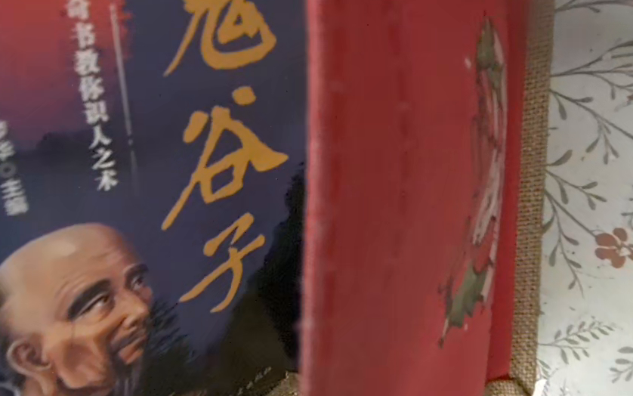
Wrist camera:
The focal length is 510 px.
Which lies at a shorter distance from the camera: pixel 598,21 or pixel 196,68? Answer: The nearer one is pixel 196,68.
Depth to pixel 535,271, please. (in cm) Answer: 26.9cm.
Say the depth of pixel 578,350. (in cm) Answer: Its depth is about 26.3cm.
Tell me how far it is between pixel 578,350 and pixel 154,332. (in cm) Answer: ~22.0cm
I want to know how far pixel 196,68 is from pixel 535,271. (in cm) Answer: Straight line: 21.5cm.
